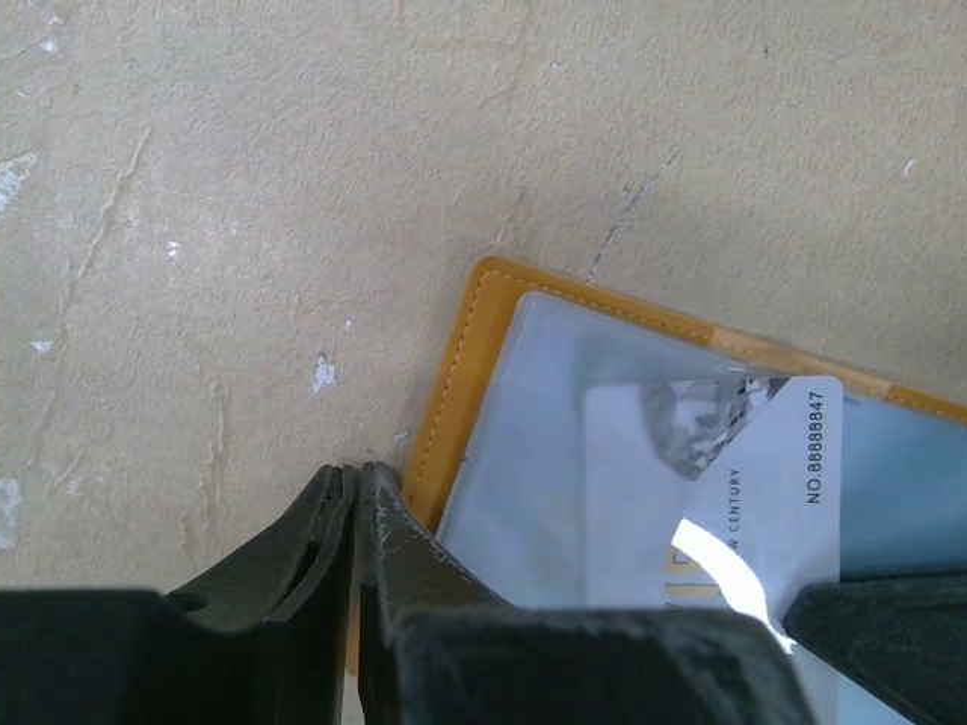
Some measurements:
the card at <712, 452> L/R - Right.
